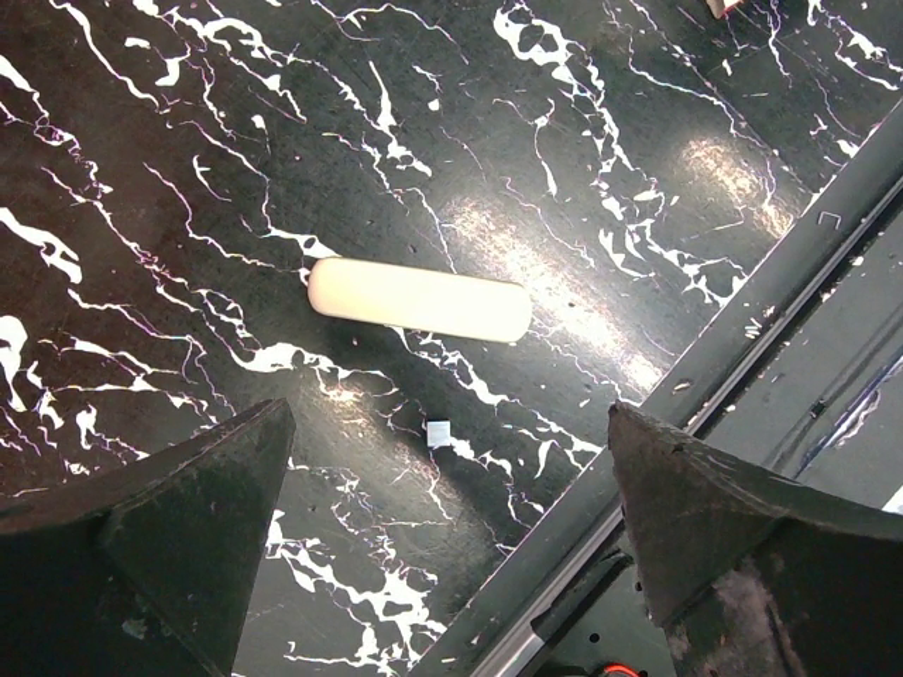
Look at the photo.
Question: Can I get the width of the cream oblong plastic bar?
Answer: 2.8 cm

Question: Longest visible extent of the cream oblong plastic bar?
Answer: 10.3 cm

